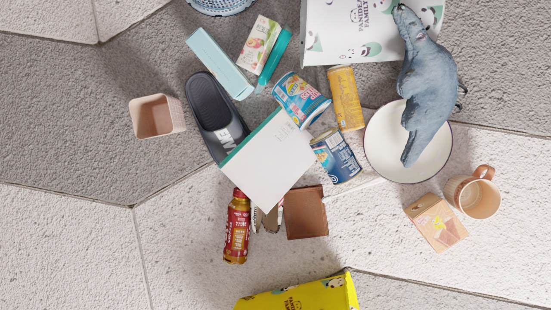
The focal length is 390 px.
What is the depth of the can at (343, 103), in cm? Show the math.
Endpoints: (337, 65), (352, 131)
True span ≈ 15.0 cm
Apparent span = √((352 - 337)² + (131 - 65)²) = 68 px
Depth = focal length · true span / apparent span = 390 · 15.0 / 68 = 86.0 cm
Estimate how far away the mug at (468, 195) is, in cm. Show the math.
Endpoints: (443, 193), (500, 193)
True span ≈ 12.1 cm
Apparent span = 500 - 443 = 57 px
Depth = focal length · true span / apparent span = 390 · 12.1 / 57 = 82.8 cm
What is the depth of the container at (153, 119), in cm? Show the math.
Endpoints: (131, 121), (182, 110)
True span ≈ 11.9 cm
Apparent span = √((182 - 131)² + (121 - 110)²) = 52 px
Depth = focal length · true span / apparent span = 390 · 11.9 / 52 = 89.2 cm
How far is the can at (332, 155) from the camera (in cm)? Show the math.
Endpoints: (322, 133), (349, 179)
True span ≈ 12.0 cm
Apparent span = √((349 - 322)² + (179 - 133)²) = 53 px
Depth = focal length · true span / apparent span = 390 · 12.0 / 53 = 88.3 cm
